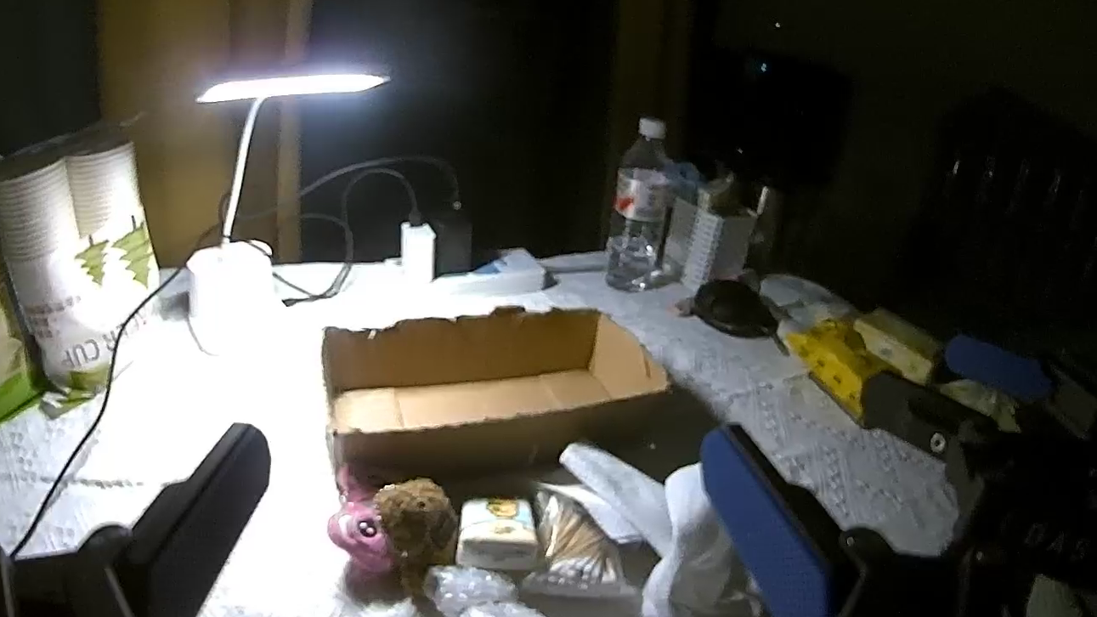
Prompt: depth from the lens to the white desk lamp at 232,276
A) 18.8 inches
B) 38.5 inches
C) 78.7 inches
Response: A

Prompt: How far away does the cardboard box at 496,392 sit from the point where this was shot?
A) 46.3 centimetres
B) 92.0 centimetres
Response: A

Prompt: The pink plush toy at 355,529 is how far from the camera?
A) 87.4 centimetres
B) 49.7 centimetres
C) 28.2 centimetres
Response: C

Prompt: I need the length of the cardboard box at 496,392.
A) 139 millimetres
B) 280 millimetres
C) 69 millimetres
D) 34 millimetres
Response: B

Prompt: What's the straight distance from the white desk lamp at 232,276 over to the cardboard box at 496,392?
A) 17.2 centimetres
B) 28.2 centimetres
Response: B

